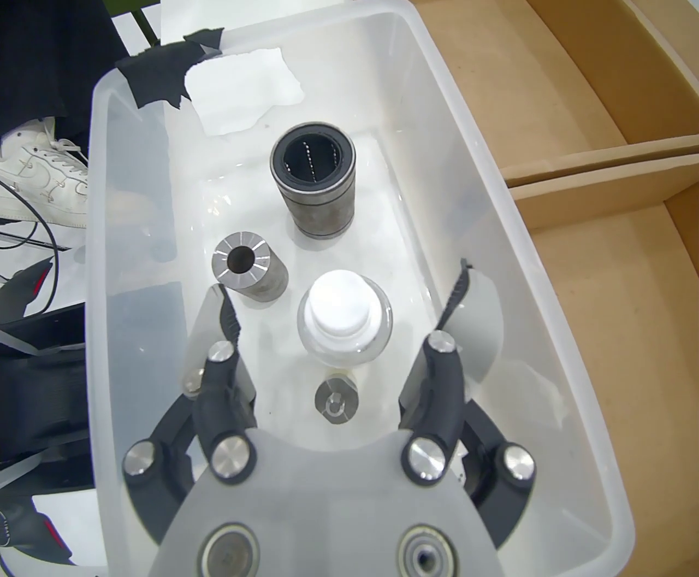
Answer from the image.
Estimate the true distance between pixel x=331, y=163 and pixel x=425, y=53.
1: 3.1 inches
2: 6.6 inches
1: 3.1 inches
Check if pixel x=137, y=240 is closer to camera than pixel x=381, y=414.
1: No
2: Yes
2: Yes
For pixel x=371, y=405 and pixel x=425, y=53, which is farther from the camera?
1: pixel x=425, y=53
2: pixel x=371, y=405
2: pixel x=371, y=405
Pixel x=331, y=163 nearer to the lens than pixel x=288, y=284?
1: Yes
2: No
1: Yes
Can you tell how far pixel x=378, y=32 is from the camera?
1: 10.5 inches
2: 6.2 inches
2: 6.2 inches
